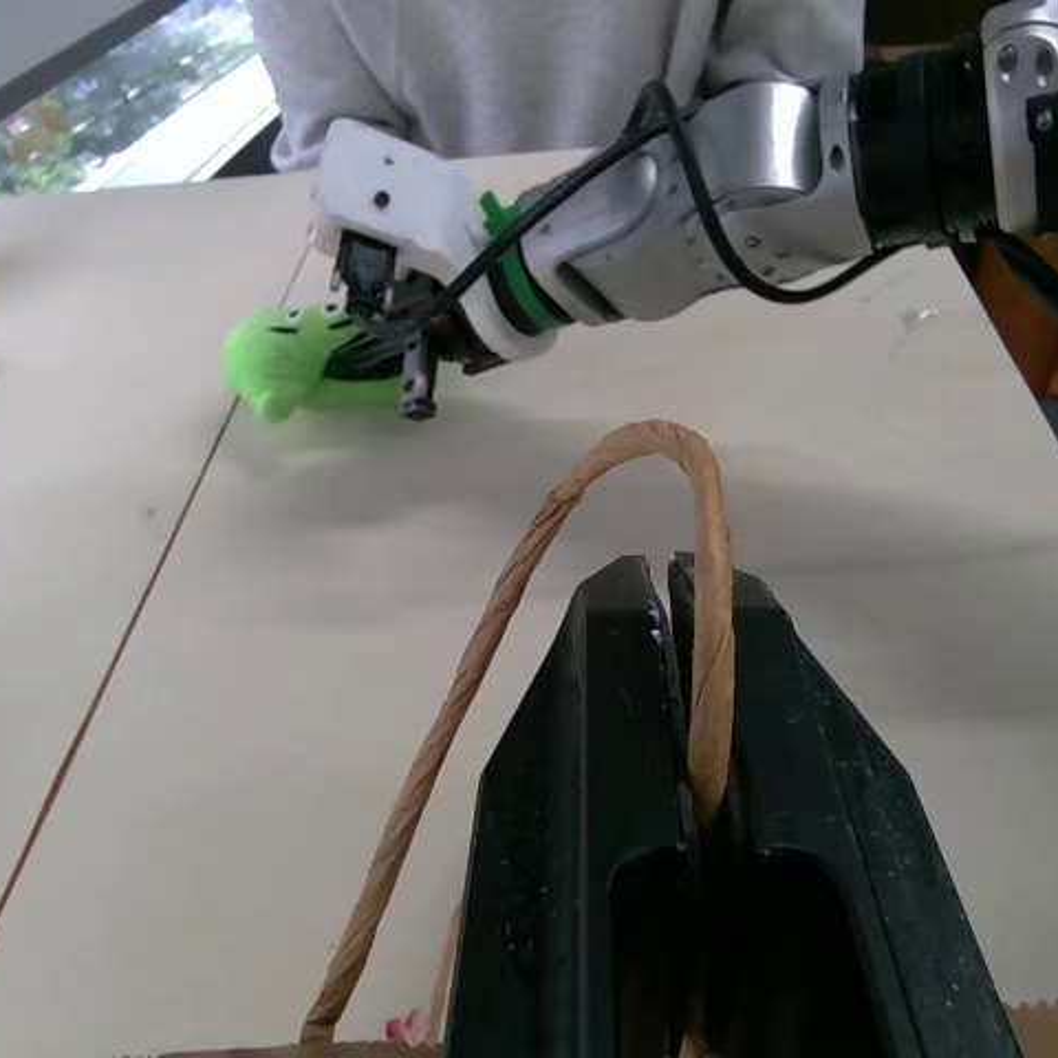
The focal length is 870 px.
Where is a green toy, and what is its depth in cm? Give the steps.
Pixel: (285, 353)
Edges: (304, 306), (315, 409)
Span in pixels = √((315 - 304)² + (409 - 306)²) = 104 px
True span ≈ 4.6 cm
Distance from the camera = focal length × true span / span in pixels = 870 × 4.6 / 104 = 38.5 cm
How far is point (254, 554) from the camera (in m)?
0.363
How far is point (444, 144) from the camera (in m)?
0.759
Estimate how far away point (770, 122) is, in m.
0.265
